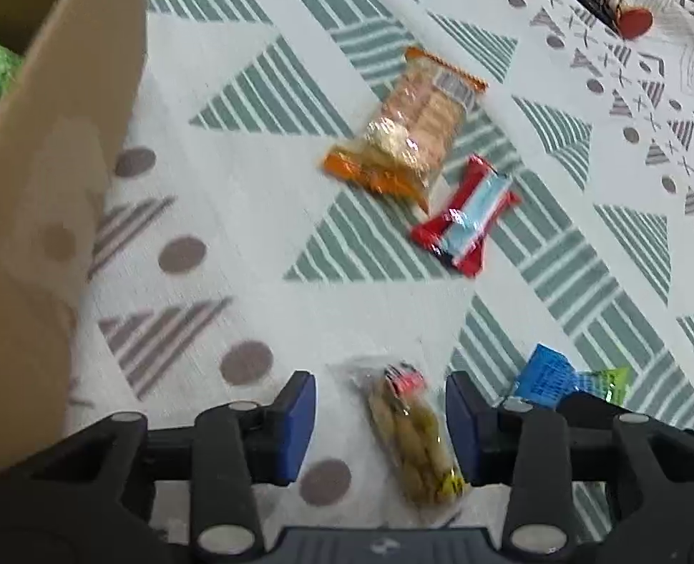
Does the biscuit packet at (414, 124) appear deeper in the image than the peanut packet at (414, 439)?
yes
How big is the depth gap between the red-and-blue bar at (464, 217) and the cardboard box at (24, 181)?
0.13 meters
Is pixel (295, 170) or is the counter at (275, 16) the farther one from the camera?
the counter at (275, 16)
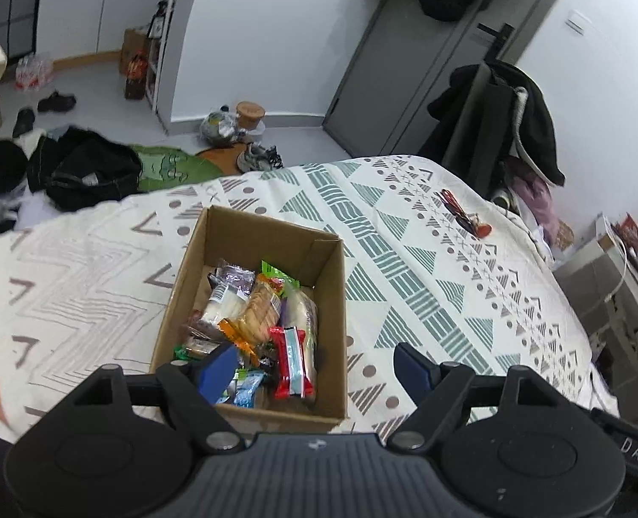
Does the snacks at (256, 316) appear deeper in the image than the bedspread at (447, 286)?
no
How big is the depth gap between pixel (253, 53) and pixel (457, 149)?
0.33 meters
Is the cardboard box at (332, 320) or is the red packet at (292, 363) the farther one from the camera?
the cardboard box
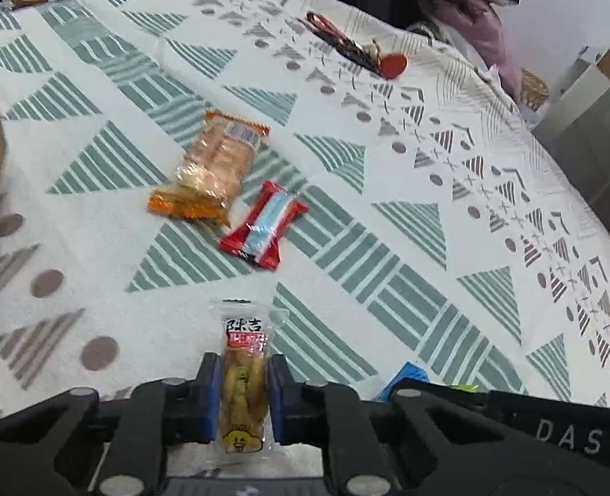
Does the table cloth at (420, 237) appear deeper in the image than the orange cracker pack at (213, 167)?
yes
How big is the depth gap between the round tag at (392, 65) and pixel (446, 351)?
0.26 meters
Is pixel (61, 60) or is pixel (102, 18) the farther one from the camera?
pixel (102, 18)
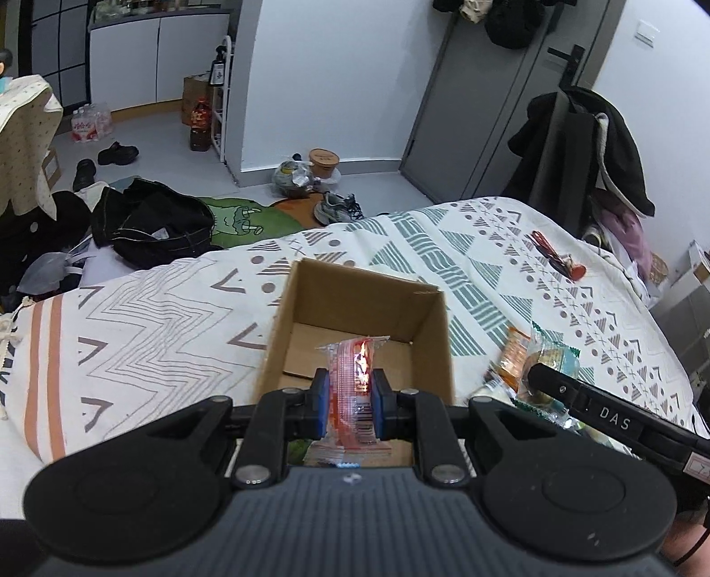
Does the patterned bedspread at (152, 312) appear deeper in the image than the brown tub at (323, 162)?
no
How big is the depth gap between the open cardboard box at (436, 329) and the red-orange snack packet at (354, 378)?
0.18 meters
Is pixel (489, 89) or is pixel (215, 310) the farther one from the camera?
pixel (489, 89)
